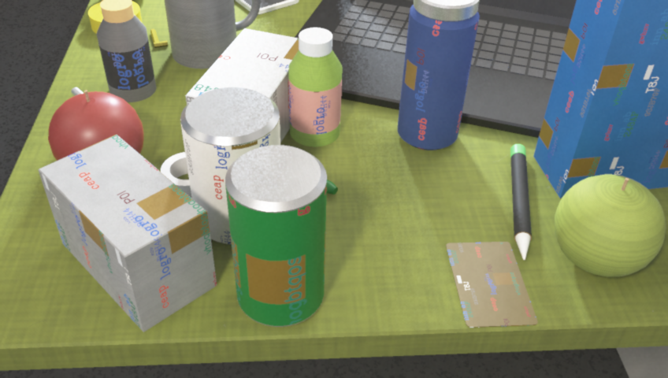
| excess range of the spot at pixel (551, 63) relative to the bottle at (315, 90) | 148 millimetres. |
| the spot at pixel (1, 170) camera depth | 1801 millimetres. |
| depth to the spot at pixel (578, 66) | 562 millimetres. |
